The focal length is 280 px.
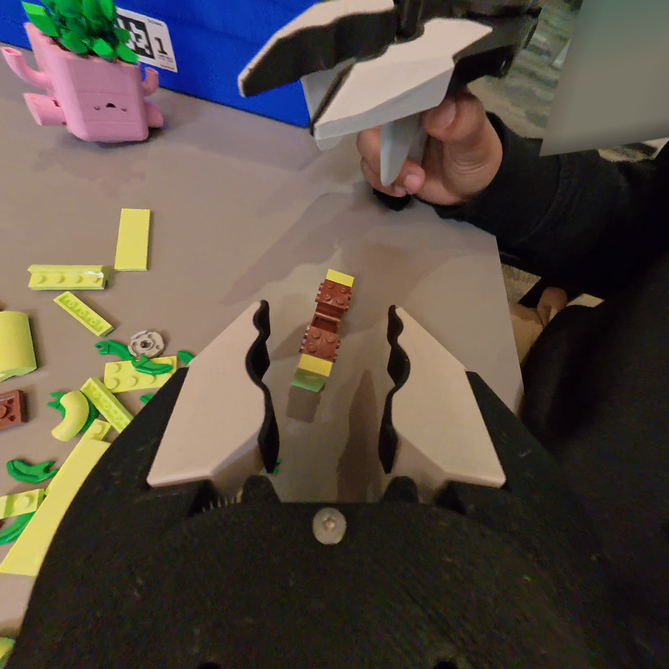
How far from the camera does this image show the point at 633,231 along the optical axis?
0.256 m

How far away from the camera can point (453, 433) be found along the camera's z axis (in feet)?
0.234

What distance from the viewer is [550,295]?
0.327m

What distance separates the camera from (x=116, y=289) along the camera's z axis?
16.4cm

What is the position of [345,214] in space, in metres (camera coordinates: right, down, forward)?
(0.009, -0.100, 0.233)

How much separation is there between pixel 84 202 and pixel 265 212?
0.377 feet

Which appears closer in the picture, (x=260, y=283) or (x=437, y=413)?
(x=437, y=413)

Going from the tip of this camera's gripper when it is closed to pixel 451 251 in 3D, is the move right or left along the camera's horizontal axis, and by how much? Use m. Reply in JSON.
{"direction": "right", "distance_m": 0.102}

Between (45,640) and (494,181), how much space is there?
0.310 m

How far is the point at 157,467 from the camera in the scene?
0.207 feet

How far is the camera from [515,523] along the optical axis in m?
0.054

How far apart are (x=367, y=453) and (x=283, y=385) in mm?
61

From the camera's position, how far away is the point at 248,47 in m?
0.214

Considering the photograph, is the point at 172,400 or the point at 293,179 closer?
the point at 172,400

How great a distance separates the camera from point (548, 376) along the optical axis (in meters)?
0.201

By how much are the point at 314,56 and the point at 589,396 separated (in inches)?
9.40

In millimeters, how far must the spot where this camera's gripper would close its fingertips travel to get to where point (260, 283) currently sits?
64

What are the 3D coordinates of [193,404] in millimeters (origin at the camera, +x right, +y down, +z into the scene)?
(-40, 20, 79)

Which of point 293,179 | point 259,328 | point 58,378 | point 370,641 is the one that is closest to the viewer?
point 370,641

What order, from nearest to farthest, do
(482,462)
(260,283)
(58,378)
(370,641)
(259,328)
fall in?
(370,641)
(482,462)
(259,328)
(58,378)
(260,283)

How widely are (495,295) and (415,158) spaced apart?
125 millimetres

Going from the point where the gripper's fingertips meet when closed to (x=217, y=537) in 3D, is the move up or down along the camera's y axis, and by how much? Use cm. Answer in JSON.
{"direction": "down", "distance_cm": 4.9}

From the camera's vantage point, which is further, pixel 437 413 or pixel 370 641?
pixel 437 413

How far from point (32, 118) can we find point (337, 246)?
234mm

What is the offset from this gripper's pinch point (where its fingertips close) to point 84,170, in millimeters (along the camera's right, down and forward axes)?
(-172, -98, 40)

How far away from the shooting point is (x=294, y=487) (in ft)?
0.467

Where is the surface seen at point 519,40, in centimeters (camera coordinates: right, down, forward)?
(8.4, -13.3, 12.7)
